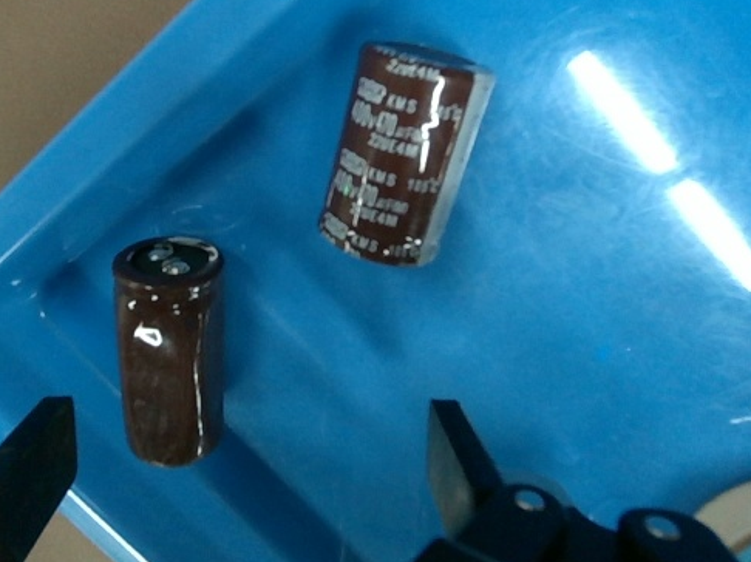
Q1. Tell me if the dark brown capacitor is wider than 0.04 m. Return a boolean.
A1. False

